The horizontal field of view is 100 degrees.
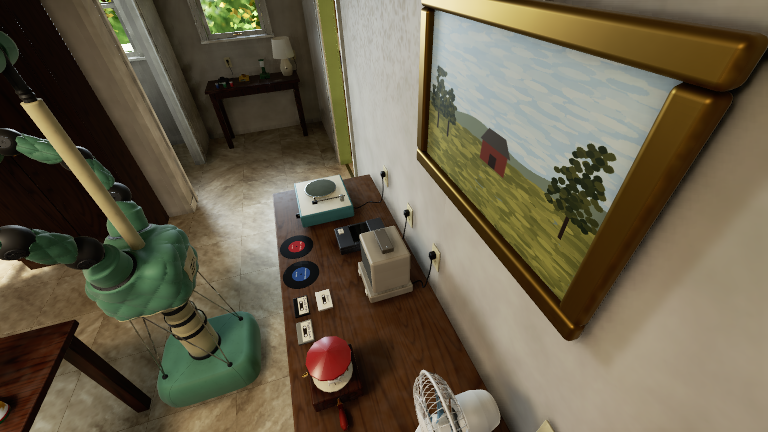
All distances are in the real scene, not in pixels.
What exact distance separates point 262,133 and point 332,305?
386.3cm

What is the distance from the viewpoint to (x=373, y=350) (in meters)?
1.252

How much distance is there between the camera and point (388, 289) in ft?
4.607

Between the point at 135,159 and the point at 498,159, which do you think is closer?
the point at 498,159

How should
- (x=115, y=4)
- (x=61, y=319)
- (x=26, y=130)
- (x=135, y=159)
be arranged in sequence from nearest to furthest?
1. (x=26, y=130)
2. (x=61, y=319)
3. (x=135, y=159)
4. (x=115, y=4)

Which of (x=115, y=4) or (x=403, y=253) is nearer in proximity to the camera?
(x=403, y=253)

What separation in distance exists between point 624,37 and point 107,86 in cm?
319.1

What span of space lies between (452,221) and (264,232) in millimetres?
2257

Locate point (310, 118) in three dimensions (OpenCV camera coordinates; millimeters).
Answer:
(-1089, -1445, 4784)

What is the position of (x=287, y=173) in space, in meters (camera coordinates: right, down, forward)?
(-1.117, -0.492, 3.735)

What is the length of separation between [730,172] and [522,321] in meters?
0.588

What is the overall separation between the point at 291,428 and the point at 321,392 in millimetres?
907

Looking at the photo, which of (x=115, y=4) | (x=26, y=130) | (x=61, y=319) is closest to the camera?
(x=26, y=130)

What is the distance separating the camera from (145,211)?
8.992ft

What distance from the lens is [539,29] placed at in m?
0.544

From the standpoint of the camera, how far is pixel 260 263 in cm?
266.0

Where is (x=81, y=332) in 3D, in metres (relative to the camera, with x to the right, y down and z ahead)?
(-2.085, 0.803, 2.225)

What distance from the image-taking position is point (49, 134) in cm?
102.8

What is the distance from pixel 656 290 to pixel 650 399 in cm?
20.4

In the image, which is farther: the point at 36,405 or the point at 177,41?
the point at 177,41

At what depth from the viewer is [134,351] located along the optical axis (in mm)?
2102

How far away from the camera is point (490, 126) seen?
77.7 cm

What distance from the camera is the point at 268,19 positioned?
3883mm
